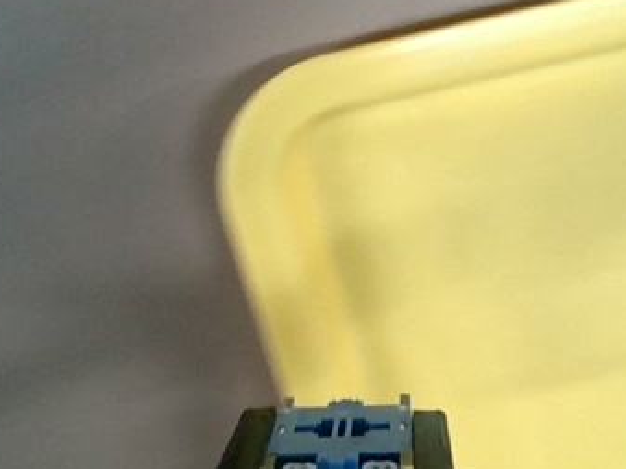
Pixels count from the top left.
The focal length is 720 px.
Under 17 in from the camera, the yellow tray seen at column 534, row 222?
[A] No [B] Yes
B
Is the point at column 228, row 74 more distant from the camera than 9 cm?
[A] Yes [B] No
A
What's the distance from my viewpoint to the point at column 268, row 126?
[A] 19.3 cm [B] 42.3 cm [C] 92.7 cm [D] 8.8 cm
A
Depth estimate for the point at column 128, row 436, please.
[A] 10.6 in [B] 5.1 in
A
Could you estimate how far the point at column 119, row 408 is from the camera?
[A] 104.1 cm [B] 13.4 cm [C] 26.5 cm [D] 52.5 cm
C
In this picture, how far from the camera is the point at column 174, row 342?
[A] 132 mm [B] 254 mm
B
